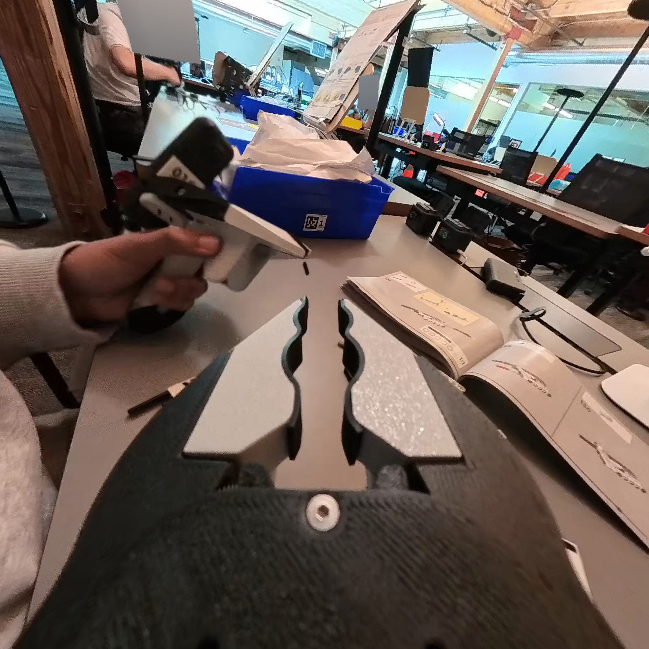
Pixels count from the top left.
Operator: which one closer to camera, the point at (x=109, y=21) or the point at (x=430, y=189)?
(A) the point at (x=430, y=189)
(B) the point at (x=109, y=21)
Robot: B
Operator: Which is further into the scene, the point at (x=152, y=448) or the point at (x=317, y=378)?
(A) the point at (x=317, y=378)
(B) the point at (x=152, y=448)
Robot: A
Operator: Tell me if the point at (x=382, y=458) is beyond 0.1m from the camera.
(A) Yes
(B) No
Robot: B
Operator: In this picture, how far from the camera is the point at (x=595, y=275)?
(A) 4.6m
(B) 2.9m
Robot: B
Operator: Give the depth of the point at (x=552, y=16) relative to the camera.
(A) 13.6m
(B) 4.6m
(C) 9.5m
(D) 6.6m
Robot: B
